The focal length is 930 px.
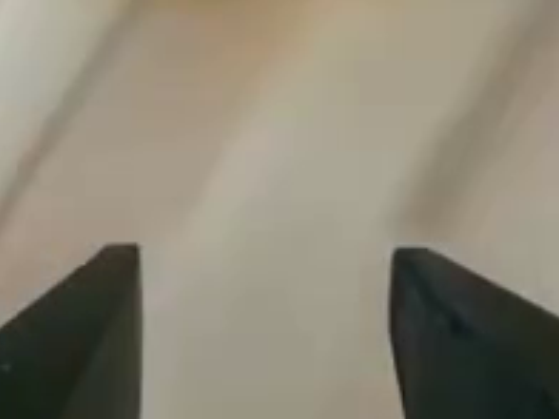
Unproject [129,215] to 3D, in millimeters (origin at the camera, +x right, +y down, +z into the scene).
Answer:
(-40, 1, 243)

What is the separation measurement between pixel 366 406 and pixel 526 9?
0.105 meters

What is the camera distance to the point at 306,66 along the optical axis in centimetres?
24.2

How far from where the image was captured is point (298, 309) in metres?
0.231

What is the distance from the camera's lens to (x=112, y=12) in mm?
255

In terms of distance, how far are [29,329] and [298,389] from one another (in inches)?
6.00

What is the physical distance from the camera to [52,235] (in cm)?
24.5

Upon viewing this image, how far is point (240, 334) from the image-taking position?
9.15 inches

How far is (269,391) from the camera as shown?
22.9cm

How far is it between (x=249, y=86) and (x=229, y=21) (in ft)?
0.065

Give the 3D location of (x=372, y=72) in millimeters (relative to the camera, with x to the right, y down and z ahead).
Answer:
(23, -35, 239)

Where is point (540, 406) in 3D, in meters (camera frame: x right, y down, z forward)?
(0.020, 0.015, 0.075)

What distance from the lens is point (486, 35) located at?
0.236m

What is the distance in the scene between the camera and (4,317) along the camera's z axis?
0.798 ft

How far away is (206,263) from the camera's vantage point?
0.237 meters

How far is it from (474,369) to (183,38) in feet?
0.591
